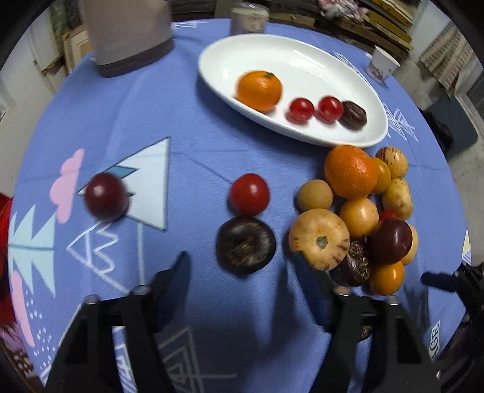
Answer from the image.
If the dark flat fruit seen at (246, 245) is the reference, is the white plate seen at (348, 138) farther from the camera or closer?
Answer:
Farther
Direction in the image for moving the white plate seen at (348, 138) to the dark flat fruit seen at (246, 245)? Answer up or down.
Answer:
Down
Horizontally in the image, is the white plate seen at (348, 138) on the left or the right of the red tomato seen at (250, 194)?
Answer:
Right
